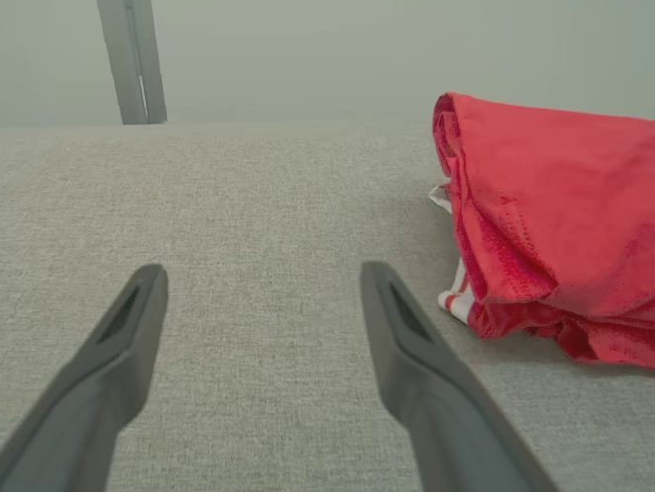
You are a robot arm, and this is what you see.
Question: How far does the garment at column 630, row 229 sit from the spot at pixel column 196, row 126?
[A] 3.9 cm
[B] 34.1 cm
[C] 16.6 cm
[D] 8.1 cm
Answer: [B] 34.1 cm

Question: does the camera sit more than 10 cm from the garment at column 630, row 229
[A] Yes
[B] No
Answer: [A] Yes

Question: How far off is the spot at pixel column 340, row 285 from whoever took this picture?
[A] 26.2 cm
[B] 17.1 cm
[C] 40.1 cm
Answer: [A] 26.2 cm

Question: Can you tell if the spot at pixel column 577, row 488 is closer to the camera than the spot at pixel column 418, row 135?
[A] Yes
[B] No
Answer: [A] Yes

